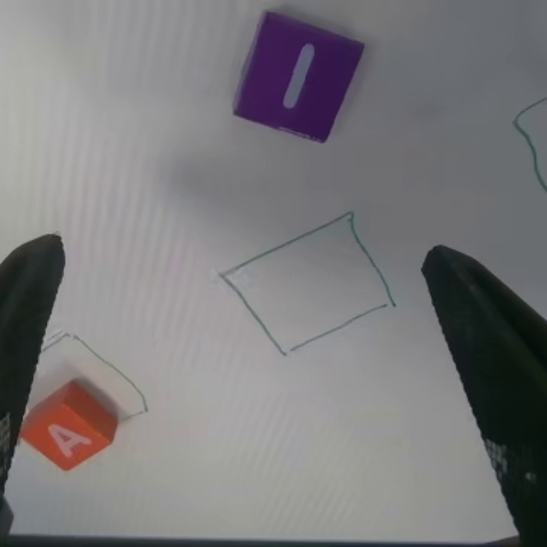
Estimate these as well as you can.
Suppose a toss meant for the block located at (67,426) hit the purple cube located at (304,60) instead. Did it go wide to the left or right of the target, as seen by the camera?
right
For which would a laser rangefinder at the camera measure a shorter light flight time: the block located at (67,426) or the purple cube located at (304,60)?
the purple cube
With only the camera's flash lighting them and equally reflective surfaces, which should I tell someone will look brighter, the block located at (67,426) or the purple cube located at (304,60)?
the purple cube
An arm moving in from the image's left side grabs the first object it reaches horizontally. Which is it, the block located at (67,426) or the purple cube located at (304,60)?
the block
